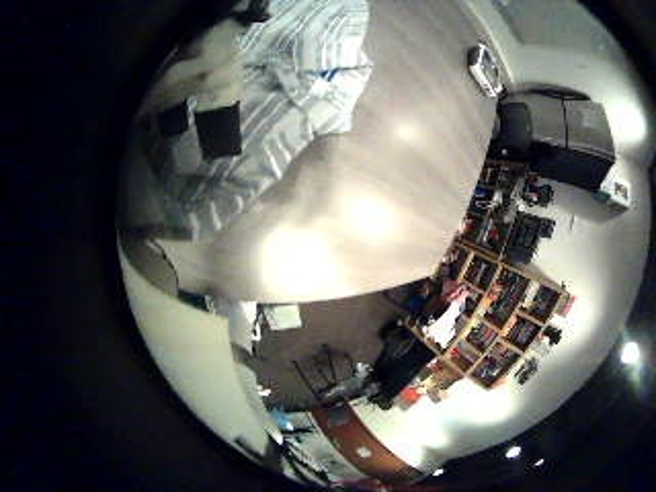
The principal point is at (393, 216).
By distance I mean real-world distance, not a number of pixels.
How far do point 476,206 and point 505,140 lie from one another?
0.997 meters

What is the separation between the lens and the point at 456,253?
1942 mm

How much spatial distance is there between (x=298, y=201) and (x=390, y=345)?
2.067 metres

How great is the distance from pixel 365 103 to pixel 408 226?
26.7cm

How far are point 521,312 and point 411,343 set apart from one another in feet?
4.471

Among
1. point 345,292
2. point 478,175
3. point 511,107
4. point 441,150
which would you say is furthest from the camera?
point 511,107

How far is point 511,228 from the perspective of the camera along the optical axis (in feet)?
5.016

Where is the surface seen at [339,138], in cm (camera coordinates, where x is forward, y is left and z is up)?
(21.1, 8.3, 11.9)

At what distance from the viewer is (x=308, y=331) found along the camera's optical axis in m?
1.114

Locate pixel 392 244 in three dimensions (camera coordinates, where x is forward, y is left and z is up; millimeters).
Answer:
(343, 2, -64)

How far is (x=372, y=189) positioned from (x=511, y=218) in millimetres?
2119

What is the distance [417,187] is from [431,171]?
0.194ft

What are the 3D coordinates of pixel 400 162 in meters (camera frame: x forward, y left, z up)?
(0.293, -0.014, 0.106)

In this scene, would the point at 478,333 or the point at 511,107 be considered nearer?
the point at 511,107

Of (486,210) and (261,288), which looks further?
(486,210)

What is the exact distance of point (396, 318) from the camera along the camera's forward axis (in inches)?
74.90

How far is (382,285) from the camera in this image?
36.3 cm

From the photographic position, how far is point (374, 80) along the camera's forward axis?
8.15 inches

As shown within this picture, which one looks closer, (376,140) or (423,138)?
(376,140)

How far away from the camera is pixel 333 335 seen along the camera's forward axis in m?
1.303

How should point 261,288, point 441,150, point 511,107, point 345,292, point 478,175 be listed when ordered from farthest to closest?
point 511,107
point 478,175
point 441,150
point 345,292
point 261,288

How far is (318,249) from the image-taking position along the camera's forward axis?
0.789 feet

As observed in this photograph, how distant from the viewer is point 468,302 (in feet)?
5.681
